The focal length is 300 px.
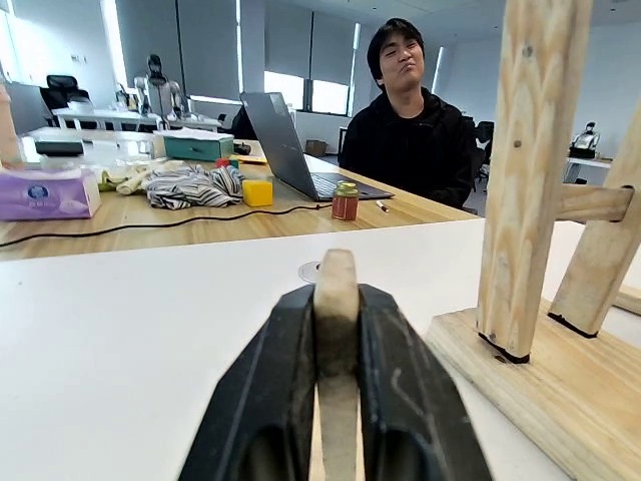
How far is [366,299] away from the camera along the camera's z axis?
0.08 metres

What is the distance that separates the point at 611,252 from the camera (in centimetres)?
23.1

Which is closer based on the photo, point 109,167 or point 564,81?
point 564,81

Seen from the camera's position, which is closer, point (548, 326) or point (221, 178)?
point (548, 326)

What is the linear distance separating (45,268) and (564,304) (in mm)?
471

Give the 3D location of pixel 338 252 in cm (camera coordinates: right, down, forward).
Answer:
(0.3, -0.4, 10.1)

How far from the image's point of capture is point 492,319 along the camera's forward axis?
0.685 feet

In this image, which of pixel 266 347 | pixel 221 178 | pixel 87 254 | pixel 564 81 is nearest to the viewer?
pixel 266 347

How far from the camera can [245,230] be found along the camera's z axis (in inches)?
17.31

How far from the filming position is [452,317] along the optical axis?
0.826 feet

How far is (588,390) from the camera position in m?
0.20

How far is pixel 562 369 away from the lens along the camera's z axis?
0.691 feet

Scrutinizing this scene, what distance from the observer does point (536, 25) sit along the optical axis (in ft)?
0.48

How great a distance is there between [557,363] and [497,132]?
0.541 ft

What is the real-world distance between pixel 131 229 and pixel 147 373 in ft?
0.90

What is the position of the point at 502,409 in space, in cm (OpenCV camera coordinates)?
(11.5, 9.7, 20.3)

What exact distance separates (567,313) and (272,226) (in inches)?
14.68

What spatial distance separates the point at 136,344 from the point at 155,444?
8.4 centimetres

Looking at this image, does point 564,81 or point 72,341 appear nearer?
point 564,81

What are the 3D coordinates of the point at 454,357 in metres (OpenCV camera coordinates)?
(0.094, 0.071, 0.231)

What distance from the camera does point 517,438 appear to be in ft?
0.62

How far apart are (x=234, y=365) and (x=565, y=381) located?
22.8 cm

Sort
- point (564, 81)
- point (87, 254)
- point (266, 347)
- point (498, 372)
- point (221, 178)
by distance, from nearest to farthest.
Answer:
point (266, 347) < point (564, 81) < point (498, 372) < point (87, 254) < point (221, 178)
